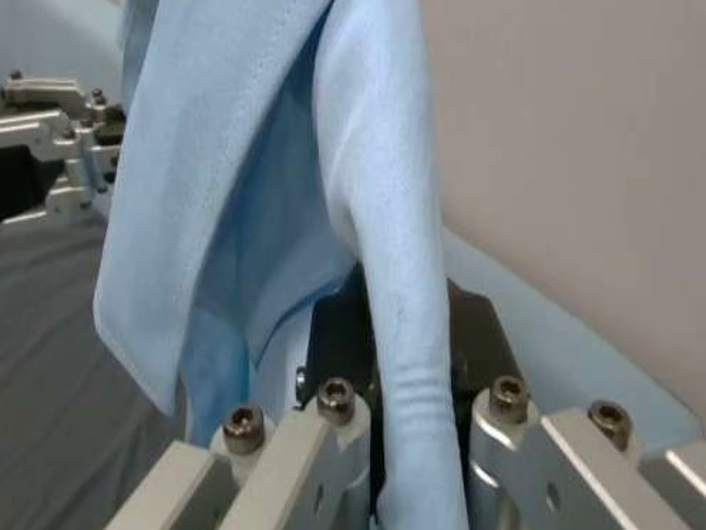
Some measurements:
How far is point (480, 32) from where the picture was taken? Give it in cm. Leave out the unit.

64.5

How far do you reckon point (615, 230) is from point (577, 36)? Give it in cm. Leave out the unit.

20.7

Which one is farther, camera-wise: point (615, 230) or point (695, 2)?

point (615, 230)

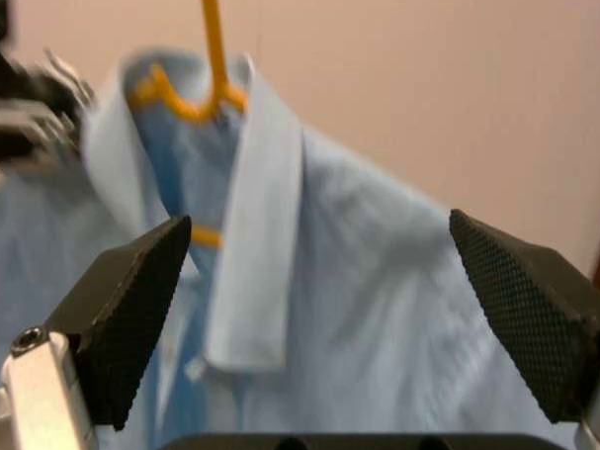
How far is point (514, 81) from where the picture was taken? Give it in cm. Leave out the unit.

59.3

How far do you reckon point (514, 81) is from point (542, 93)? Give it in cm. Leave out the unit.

4.9

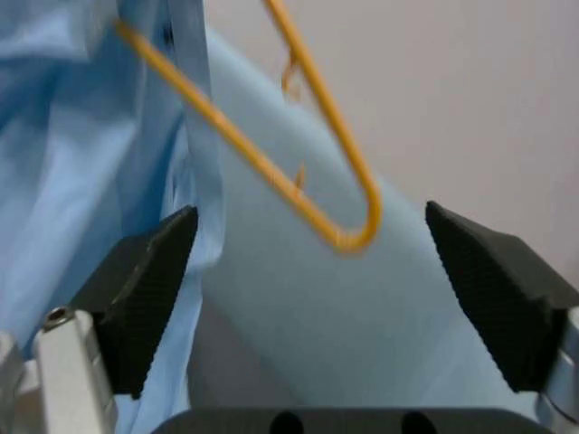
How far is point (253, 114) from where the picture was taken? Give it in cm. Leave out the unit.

62.5

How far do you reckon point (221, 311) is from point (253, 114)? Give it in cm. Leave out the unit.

33.9

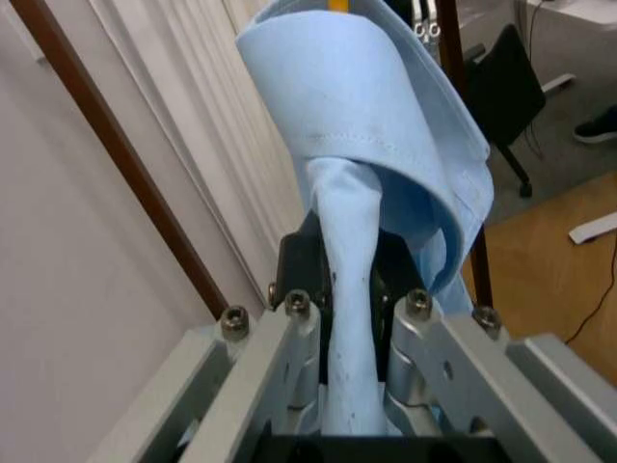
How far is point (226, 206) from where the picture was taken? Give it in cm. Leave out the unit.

113.7

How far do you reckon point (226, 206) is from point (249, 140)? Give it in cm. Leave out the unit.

20.4

